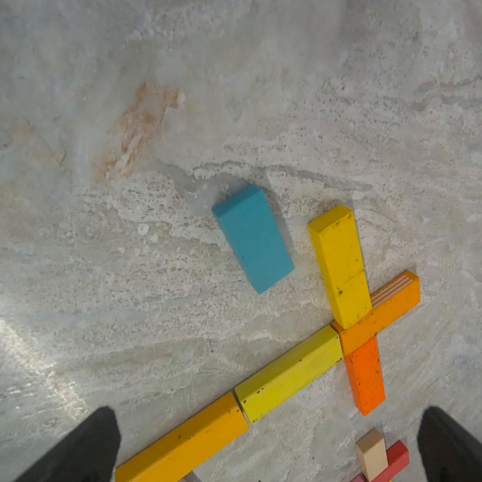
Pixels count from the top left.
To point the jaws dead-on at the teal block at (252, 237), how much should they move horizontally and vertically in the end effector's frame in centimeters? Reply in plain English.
Depth aside, aligning with the teal block at (252, 237) needs a move of 1.1cm left and 0.5cm up.
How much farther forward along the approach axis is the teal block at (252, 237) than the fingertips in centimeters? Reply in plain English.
In the gripper's forward direction, the gap from the tips to the teal block at (252, 237) measures 10.3cm.
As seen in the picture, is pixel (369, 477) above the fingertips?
No.
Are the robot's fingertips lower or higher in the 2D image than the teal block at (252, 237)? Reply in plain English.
The robot's fingertips are lower in the 2D image.
